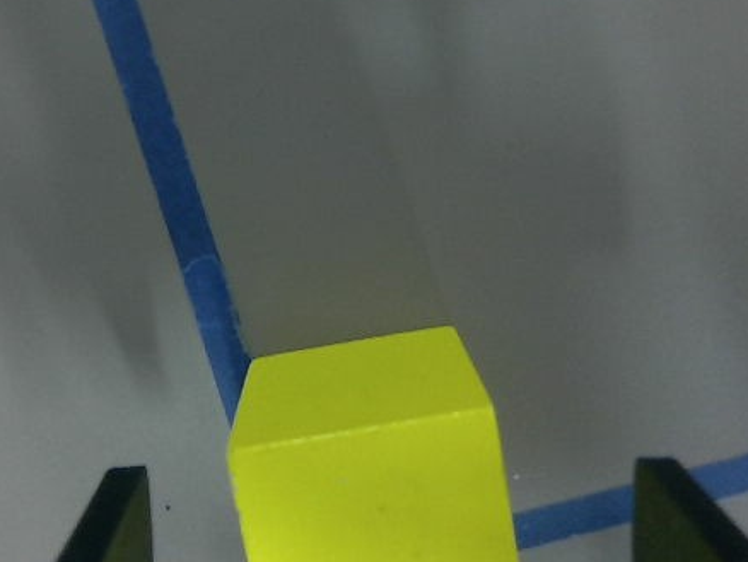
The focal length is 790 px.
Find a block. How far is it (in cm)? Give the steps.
Pixel: (368, 475)
Opposite edges: (236, 502), (503, 461)
Apparent size = sqrt((503 - 236)^2 + (502 - 461)^2) = 270 px
Actual size: about 4.9 cm
Depth = focal length * actual size / apparent size = 790 * 4.9 / 270 = 14.3 cm
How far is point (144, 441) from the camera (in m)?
0.196
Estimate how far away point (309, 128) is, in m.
0.185
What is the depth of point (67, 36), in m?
0.182
